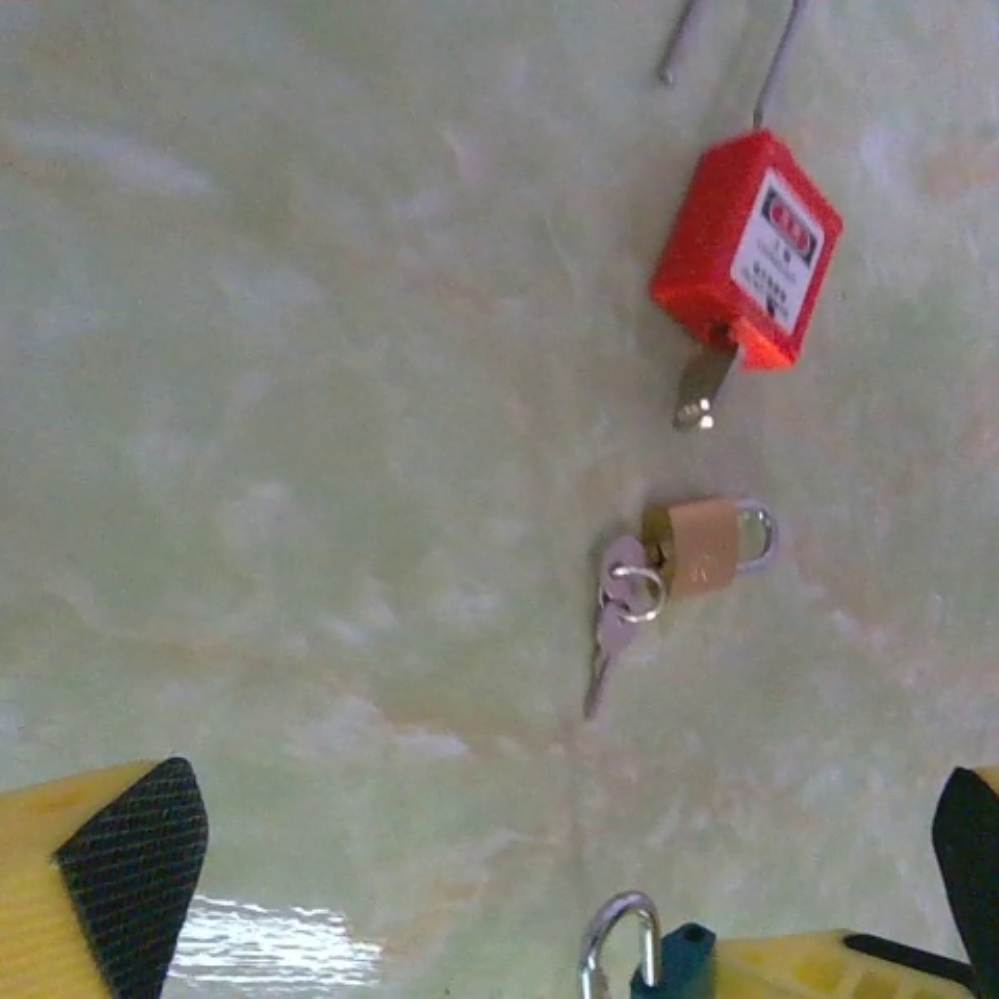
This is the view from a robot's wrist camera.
Q: A graduated filter darkens the photo progressively toward its top edge. Which of the small brass padlock seen at (x=700, y=548) or the red padlock seen at (x=746, y=250) gets darkened more?
A: the red padlock
Q: Which border of the image, right or left, is nearer to the red padlock seen at (x=746, y=250)?
A: right
